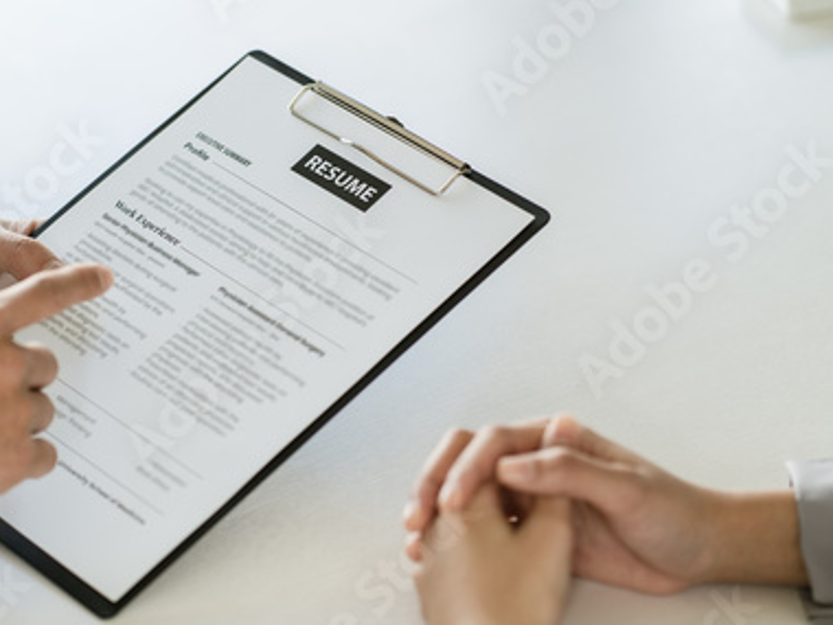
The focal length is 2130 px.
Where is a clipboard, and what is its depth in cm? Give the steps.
Position in the image: (244, 301)
Edges: (33, 564), (393, 121)
Span in pixels = sqrt((393 - 33)^2 + (564 - 121)^2) = 571 px
Actual span ≈ 30.8 cm
Distance = focal length * actual span / span in pixels = 2130 * 30.8 / 571 = 114.9 cm
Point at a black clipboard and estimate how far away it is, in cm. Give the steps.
Position in the image: (336, 406)
Edges: (60, 586), (424, 143)
Span in pixels = sqrt((424 - 60)^2 + (586 - 143)^2) = 573 px
Actual span ≈ 28.0 cm
Distance = focal length * actual span / span in pixels = 2130 * 28.0 / 573 = 104.1 cm
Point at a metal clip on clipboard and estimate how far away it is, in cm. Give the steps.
Position in the image: (384, 128)
Edges: (297, 93), (468, 174)
Span in pixels = sqrt((468 - 297)^2 + (174 - 93)^2) = 189 px
Actual span ≈ 10.5 cm
Distance = focal length * actual span / span in pixels = 2130 * 10.5 / 189 = 118.3 cm
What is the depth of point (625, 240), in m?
1.202
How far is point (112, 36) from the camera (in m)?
1.357
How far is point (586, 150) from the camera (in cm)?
125.5
